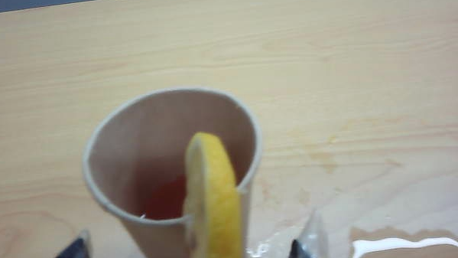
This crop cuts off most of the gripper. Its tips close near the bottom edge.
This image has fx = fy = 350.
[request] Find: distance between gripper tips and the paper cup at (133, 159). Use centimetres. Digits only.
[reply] 8
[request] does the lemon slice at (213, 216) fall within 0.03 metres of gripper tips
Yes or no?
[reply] Yes
